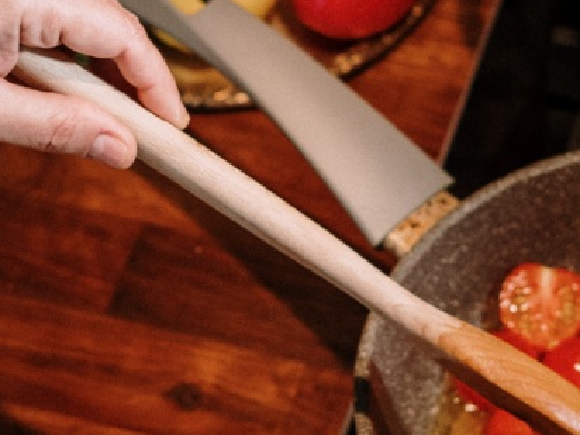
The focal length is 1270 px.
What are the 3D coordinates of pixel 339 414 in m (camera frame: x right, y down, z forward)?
(0.03, 0.11, 0.72)

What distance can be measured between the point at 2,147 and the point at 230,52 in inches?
8.1

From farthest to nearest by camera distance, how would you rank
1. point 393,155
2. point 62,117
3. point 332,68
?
point 332,68
point 393,155
point 62,117

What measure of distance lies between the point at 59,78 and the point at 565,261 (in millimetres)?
341

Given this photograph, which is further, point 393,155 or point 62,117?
point 393,155

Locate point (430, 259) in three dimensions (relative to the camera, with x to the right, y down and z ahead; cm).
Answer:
(7, 2, 66)

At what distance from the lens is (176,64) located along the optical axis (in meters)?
0.83

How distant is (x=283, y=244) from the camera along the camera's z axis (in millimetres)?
550

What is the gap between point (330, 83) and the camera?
704 millimetres

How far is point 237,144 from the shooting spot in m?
0.82

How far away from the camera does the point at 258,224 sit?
21.4 inches

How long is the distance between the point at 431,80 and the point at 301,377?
23 cm

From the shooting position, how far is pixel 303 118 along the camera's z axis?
27.2 inches

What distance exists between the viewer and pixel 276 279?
778 mm

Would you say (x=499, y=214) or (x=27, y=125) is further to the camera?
(x=499, y=214)

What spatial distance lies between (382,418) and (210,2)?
0.26 metres

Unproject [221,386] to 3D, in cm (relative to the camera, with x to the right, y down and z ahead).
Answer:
(-4, 10, 74)

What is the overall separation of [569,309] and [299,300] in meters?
0.16

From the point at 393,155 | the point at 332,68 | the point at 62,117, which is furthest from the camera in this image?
the point at 332,68

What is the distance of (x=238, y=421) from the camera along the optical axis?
723mm

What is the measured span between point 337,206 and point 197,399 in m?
0.15

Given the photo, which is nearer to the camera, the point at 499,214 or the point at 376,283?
the point at 376,283

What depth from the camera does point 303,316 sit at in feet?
2.50
